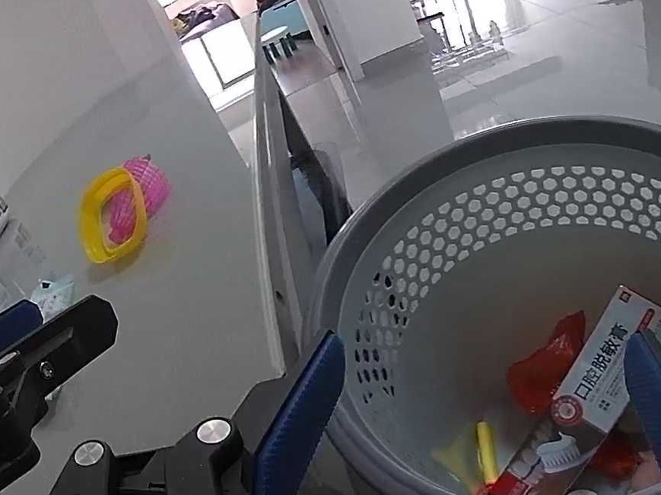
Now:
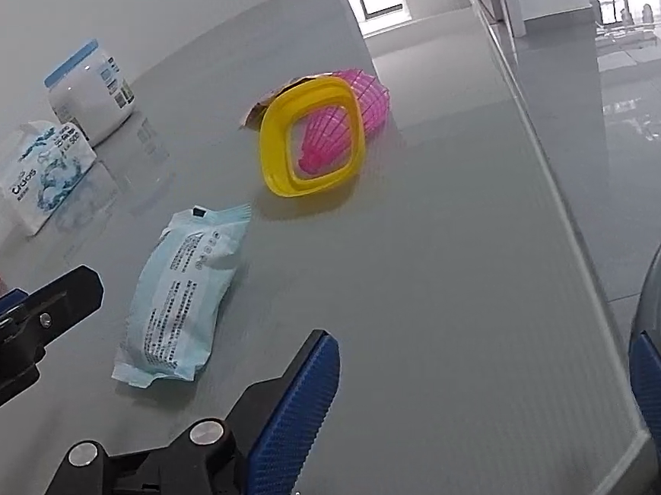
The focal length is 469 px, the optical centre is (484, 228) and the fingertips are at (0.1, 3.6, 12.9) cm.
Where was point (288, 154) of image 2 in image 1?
[101, 231]
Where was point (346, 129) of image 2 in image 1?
[134, 205]
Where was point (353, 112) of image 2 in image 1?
[136, 192]
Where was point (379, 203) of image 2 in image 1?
[173, 255]
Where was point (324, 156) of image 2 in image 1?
[123, 228]
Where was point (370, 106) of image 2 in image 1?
[149, 184]
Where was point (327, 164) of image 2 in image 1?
[127, 234]
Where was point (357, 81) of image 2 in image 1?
[137, 166]
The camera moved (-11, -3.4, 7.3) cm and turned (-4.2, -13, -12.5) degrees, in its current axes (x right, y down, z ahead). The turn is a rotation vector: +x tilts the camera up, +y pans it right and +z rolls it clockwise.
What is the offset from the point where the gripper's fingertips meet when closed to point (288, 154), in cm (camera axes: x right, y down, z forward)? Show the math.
In image 1: (101, 231)
Lens distortion: too large to triangulate
Depth ≈ 28.1 cm
Right of the camera ≈ -12.6 cm
Down from the camera ≈ -4.8 cm
Offset = (right, down, depth) − fingertips = (-12.6, -4.8, 28.1) − (0.1, 3.6, 12.9) = (-12.7, -8.4, 15.2) cm
Between the fingers? no
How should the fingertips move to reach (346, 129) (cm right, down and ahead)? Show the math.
In image 1: (134, 205)
Lens distortion: too large to triangulate
Depth ≈ 28.9 cm
Right of the camera ≈ -8.9 cm
Down from the camera ≈ -6.4 cm
Offset = (right, down, depth) − fingertips = (-8.9, -6.4, 28.9) − (0.1, 3.6, 12.9) = (-9.0, -10.0, 16.0) cm
Between the fingers? no
